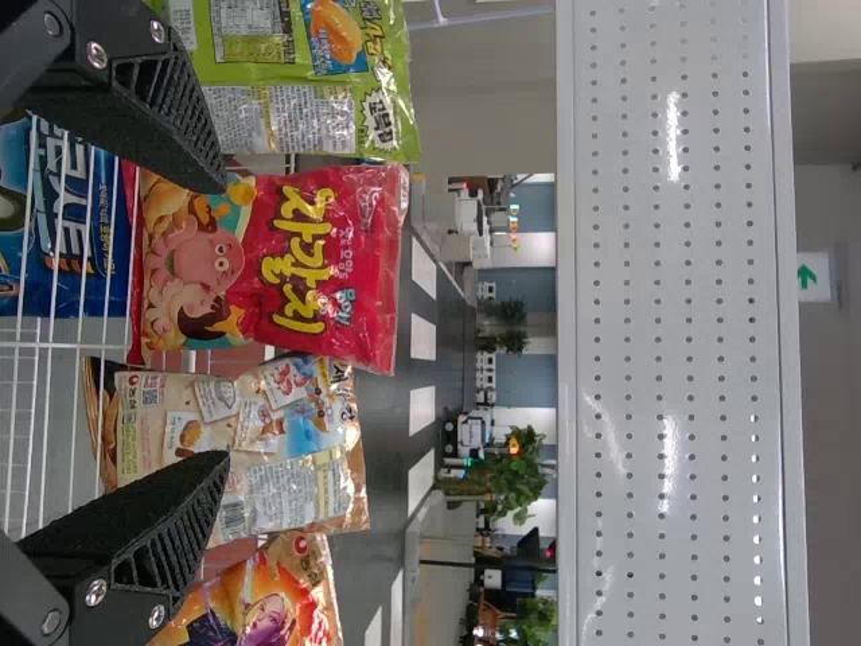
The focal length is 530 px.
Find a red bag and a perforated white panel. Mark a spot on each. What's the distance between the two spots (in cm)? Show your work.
Red bag: pixel (269, 261), depth ≈ 41.4 cm
Perforated white panel: pixel (680, 325), depth ≈ 43.8 cm
Difference across the image ≈ 33.6 cm
Depth difference = 43.8 - 41.4 = 2.4 cm
Distance = √(difference across the image² + depth difference²) = √(33.6² + 2.4²) = 33.7 cm
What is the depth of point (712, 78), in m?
0.447
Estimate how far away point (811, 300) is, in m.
2.246
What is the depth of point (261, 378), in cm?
41.4
